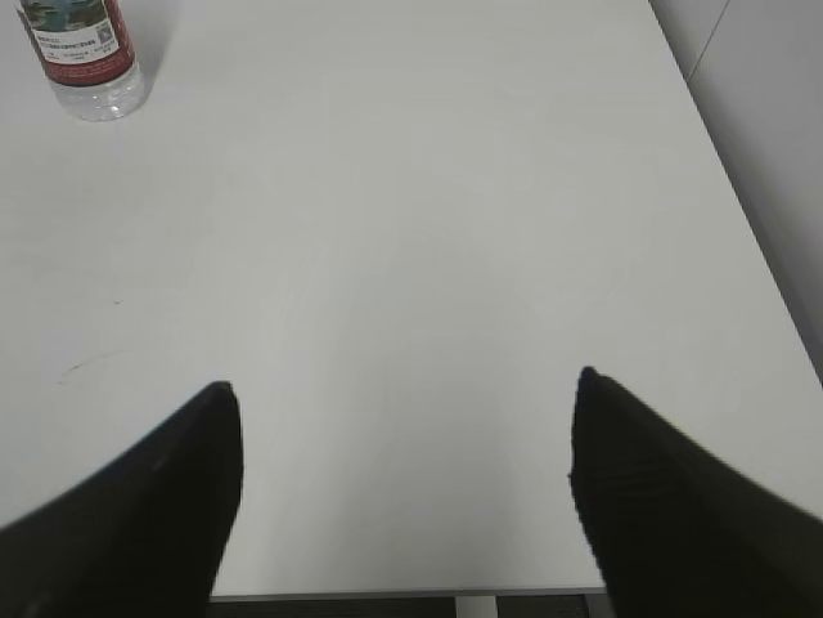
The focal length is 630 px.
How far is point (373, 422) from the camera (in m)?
0.33
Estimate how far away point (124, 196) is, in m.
0.40
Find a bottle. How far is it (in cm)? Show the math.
Pixel: (81, 41)
Edges: (44, 67), (129, 36)
Apparent size = sqrt((129 - 44)**2 + (67 - 36)**2) = 90 px
Physical size ~ 5.5 cm
Depth = focal length * physical size / apparent size = 630 * 5.5 / 90 = 38.5 cm
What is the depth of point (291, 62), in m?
0.49
